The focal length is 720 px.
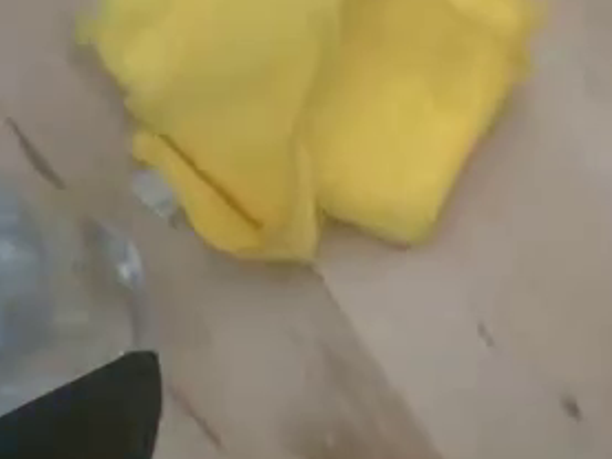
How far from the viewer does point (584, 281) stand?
0.258 meters

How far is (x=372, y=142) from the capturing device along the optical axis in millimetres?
252

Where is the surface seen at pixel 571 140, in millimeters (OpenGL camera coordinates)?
(102, 34, -273)

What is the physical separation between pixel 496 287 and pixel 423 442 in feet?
0.202

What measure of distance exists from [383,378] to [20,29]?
0.205 metres

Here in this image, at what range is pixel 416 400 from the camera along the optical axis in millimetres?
251

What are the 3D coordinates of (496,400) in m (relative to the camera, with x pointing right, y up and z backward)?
(0.067, -0.061, -0.249)

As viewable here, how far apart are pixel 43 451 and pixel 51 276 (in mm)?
210

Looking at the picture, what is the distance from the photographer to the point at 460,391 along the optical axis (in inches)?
9.88

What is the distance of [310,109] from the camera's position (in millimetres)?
247

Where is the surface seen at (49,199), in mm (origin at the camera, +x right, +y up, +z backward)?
(-98, 11, -283)

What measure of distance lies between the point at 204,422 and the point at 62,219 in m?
0.095

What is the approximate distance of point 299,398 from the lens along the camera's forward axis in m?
0.255

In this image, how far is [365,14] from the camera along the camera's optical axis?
0.810 ft

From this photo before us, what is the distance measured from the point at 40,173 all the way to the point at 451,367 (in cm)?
17.4

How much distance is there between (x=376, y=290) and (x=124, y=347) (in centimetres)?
9.5

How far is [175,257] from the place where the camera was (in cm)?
27.3

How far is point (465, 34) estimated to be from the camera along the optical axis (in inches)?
9.91
